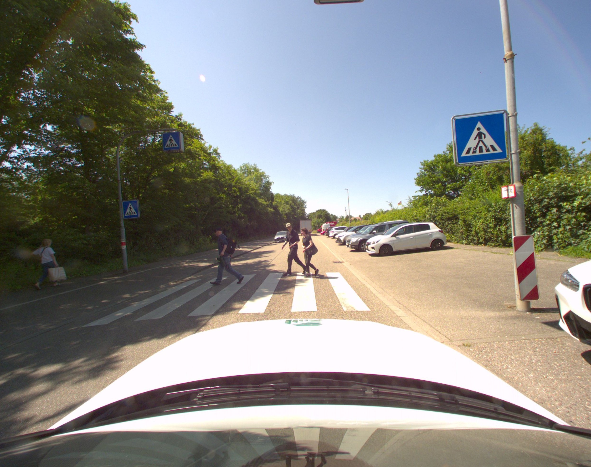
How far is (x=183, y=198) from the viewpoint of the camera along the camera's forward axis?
21.8 m

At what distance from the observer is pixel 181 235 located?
1996cm

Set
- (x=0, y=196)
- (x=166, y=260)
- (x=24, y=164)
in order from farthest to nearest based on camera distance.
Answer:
(x=166, y=260) > (x=0, y=196) > (x=24, y=164)

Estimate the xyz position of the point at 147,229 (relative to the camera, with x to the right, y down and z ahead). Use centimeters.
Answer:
(-992, -26, 1572)

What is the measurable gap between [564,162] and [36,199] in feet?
108

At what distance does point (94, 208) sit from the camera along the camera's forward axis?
11483 millimetres

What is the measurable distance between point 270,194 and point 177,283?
216 ft

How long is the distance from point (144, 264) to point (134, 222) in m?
2.43

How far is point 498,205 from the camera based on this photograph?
9.76m

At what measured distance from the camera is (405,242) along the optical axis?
36.7 feet

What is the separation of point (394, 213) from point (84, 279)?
22.3 metres

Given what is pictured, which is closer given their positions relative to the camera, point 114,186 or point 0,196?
point 0,196

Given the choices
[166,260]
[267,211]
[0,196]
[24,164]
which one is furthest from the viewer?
[267,211]

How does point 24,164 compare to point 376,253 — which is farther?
point 376,253

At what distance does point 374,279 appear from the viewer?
685 cm

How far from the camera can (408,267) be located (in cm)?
796

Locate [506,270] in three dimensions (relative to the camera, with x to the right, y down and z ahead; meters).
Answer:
(5.57, 0.96, 6.00)

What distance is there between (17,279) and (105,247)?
411cm

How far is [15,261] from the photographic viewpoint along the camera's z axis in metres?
9.38

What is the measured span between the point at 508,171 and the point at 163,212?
2181 cm

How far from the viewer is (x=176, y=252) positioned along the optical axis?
1722cm

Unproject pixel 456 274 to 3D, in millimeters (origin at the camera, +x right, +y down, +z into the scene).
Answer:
(4498, 1110, 6348)
